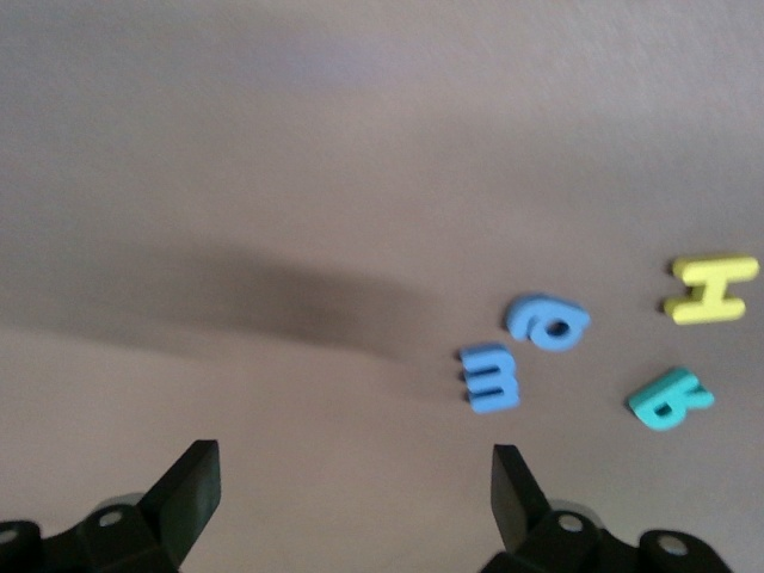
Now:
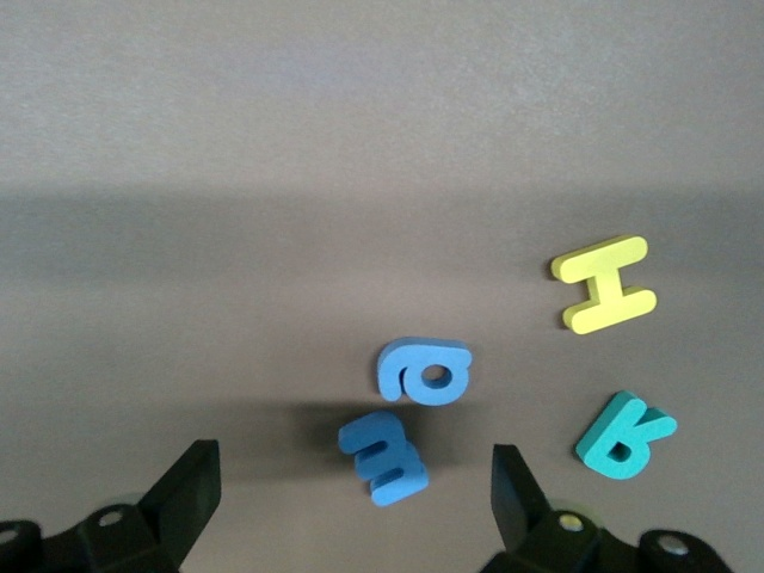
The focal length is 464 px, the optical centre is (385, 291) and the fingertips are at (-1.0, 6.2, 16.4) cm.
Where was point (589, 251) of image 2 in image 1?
[708, 260]
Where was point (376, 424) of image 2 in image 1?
[496, 354]
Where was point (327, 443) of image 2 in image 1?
[450, 358]
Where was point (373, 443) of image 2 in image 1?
[488, 367]
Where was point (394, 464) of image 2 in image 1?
[498, 385]
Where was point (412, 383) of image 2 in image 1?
[536, 329]
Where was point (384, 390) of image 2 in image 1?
[513, 329]
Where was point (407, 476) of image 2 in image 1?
[505, 396]
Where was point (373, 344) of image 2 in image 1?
[514, 290]
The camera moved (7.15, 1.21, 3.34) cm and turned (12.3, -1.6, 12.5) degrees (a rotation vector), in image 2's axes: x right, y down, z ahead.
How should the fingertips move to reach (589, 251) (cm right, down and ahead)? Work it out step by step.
Match in image 1: (708, 260)
Lens distortion: small
Without the rotation = (708, 260) rotated by (-12.3, 1.6, -12.5) degrees = (721, 288)
Shift in x = 721 − 589 = 132 px
Pixels from centre = 721 − 385 = 336 px
Depth = (focal length × move right − pixels from centre × move ahead) / shift = (464 × 7.15 − 336 × 3.34) / 132 = (3317.6 − 1122.24) / 132 = 2195.36 / 132 = 16.6 cm
Right of the camera = (x − centre x) × depth / focal length = (589 − 385) × 16.6 / 464 = 7.3 cm
Down from the camera = (y − centre y) × depth / focal length = (251 − 291) × 16.6 / 464 = -1.4 cm
From the fingertips = (right, down, depth) − fingertips = (7.3, -1.4, 16.6) − (-1.0, 6.2, 16.4) = (8.3, -7.6, 0.2) cm
Would closing now pinch that exact spot? no
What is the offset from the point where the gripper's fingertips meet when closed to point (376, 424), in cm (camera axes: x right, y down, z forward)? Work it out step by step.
Match in image 1: (496, 354)
Lens distortion: small
Without the rotation = (496, 354) rotated by (-12.3, 1.6, -12.5) degrees = (538, 431)
Shift in x = 538 − 376 = 162 px
Pixels from centre = 538 − 385 = 153 px
Depth = (focal length × move right − pixels from centre × move ahead) / shift = (464 × 7.15 − 153 × 3.34) / 162 = (3317.6 − 511.02) / 162 = 2806.58 / 162 = 17.3 cm
Right of the camera = (x − centre x) × depth / focal length = (376 − 385) × 17.3 / 464 = -0.3 cm
Down from the camera = (y − centre y) × depth / focal length = (424 − 291) × 17.3 / 464 = 5.0 cm
From the fingertips = (right, down, depth) − fingertips = (-0.3, 5.0, 17.3) − (-1.0, 6.2, 16.4) = (0.7, -1.2, 0.9) cm
Would closing now pinch that exact spot? maybe
